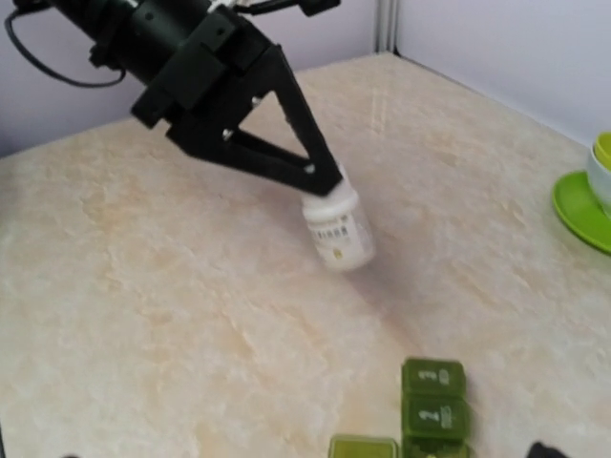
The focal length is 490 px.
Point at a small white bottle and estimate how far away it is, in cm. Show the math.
Location: (338, 224)
Opposite edges: (311, 233), (364, 212)
Size in the image = √((364 - 311)² + (233 - 212)²) = 57 px
Real size ≈ 3.3 cm
Distance = focal length · real size / size in the image = 490 · 3.3 / 57 = 28.4 cm
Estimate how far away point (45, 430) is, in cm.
29.8
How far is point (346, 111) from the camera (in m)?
0.663
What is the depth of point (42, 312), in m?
0.383
